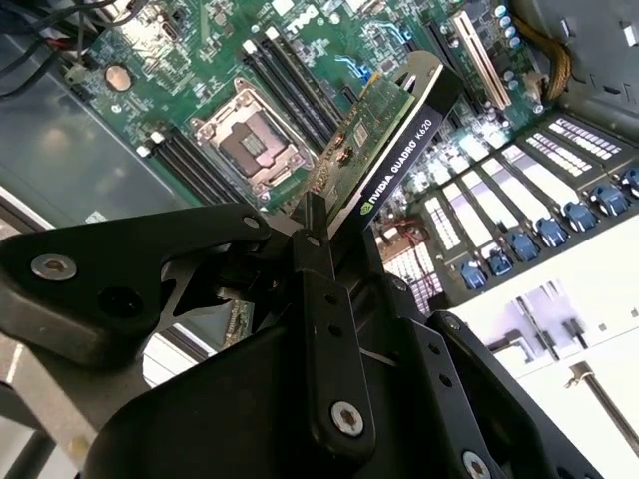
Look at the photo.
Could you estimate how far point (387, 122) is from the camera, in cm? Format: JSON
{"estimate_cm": 12.8}
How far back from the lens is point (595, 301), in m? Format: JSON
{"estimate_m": 0.486}
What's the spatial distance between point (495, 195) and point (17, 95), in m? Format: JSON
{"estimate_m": 0.373}
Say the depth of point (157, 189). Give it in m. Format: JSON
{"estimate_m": 0.368}
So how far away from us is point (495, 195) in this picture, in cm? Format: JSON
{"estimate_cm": 32.3}
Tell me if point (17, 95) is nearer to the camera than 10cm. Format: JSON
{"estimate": false}
